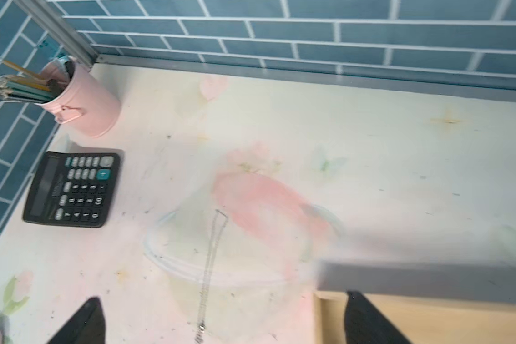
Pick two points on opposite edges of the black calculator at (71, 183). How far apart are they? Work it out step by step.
Actual span ≈ 11.7 cm
Edge pixels: (69, 225), (74, 153)
Span in pixels = √((74 - 69)² + (225 - 153)²) = 72 px
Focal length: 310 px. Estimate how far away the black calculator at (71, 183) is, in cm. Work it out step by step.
Depth = focal length · actual span / span in pixels = 310 · 11.7 / 72 = 50.4 cm
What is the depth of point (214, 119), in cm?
50.5
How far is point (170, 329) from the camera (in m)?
0.39
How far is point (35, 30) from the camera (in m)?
0.62
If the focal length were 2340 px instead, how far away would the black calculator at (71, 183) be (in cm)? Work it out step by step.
Depth = focal length · actual span / span in pixels = 2340 · 11.7 / 72 = 380.2 cm
